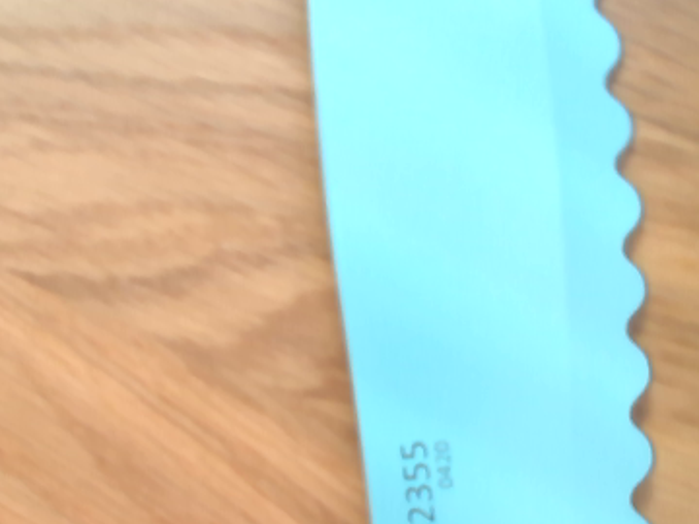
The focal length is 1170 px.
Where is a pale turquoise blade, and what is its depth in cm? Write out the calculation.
Position in the image: (498, 338)
Edge pixels: (360, 424), (635, 400)
Size in the image = √((635 − 360)² + (424 − 400)²) = 276 px
Actual size ≈ 3.3 cm
Distance from the camera = focal length × actual size / size in the image = 1170 × 3.3 / 276 = 14.0 cm
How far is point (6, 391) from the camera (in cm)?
14.2
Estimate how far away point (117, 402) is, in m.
0.14
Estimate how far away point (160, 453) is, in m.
0.14
